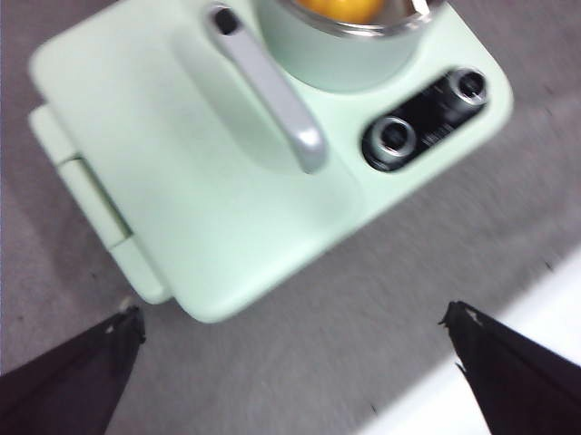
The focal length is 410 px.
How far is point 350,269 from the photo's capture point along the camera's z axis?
0.40m

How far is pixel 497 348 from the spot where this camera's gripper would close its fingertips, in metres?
0.05

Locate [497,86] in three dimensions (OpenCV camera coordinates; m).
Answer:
(0.181, -0.120, 0.377)

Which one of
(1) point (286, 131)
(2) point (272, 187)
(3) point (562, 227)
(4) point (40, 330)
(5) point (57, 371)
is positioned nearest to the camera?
(5) point (57, 371)

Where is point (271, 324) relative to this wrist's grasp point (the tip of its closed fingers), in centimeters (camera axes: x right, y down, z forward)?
(-2.4, 7.0, 25.9)

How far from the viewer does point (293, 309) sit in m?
0.39

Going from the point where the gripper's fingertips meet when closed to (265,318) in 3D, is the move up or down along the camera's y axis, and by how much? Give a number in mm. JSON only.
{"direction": "down", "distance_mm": 64}

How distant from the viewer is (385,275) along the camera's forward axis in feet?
1.30

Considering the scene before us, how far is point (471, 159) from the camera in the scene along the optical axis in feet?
1.39

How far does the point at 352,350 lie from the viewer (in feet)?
1.25

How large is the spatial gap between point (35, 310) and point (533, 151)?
0.51 metres

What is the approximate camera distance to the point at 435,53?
15.00 inches

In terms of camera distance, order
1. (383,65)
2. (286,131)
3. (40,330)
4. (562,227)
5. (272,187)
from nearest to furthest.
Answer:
1. (286,131)
2. (272,187)
3. (383,65)
4. (40,330)
5. (562,227)

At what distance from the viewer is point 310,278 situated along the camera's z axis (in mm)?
392

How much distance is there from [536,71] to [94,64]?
17.11 inches

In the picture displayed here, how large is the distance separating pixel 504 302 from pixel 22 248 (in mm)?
456

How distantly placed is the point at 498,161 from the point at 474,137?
0.08 meters

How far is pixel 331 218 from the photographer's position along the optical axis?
1.031 feet

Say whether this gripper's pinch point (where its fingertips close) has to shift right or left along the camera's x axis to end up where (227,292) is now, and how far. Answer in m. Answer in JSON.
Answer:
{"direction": "left", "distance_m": 0.052}

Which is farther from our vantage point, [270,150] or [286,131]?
[270,150]

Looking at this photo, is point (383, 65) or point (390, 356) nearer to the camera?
point (383, 65)

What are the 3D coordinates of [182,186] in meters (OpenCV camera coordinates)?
(-0.086, -0.024, 0.311)

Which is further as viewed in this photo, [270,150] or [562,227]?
[562,227]

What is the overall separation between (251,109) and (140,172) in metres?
0.10

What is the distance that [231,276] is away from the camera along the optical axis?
0.30 meters

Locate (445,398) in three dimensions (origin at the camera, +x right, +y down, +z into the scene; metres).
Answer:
(0.134, 0.164, 0.376)

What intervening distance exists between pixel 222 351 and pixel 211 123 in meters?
0.20
